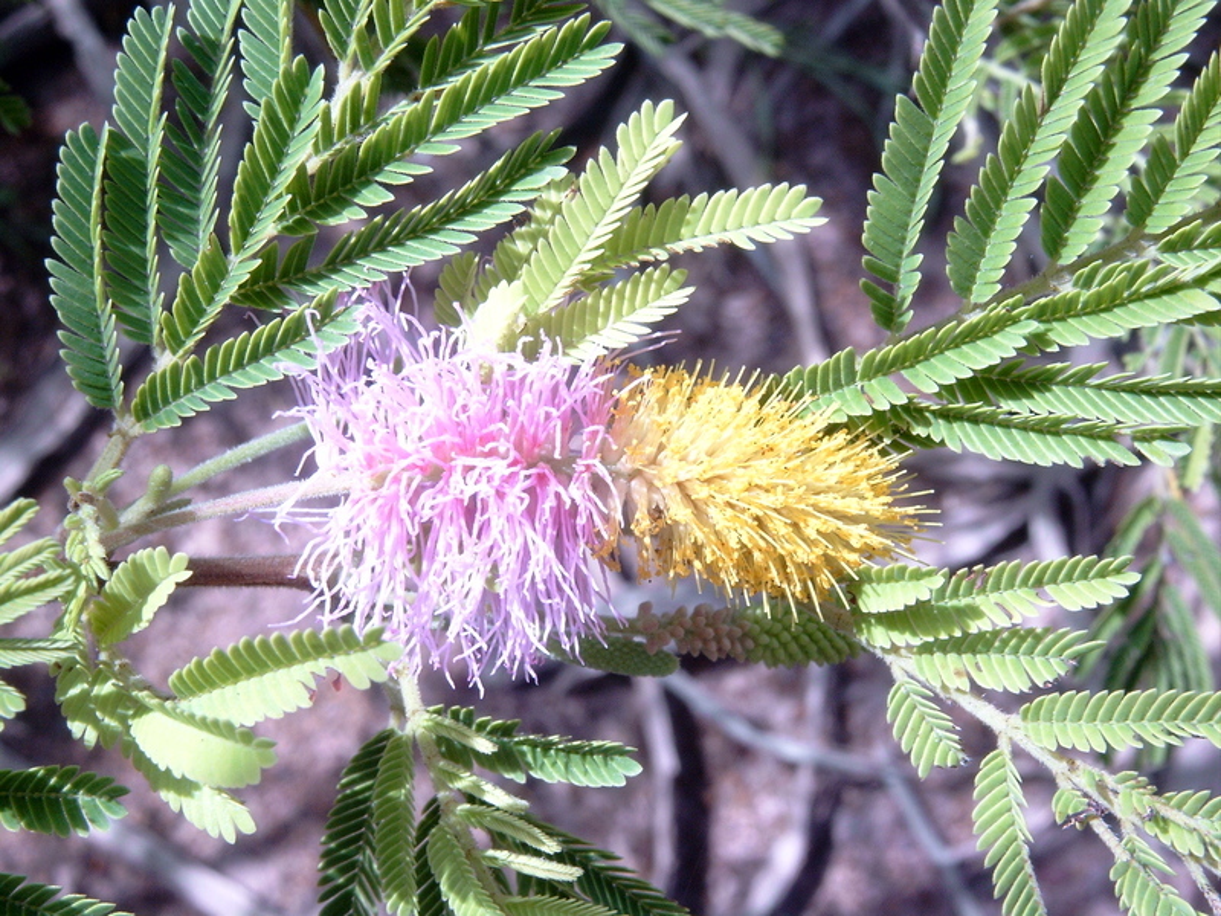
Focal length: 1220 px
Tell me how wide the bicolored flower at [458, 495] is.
The bicolored flower at [458, 495]: about 0.03 meters.

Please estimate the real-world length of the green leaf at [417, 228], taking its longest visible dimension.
It's about 0.03 meters long.

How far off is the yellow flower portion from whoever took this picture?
0.09 meters, roughly.

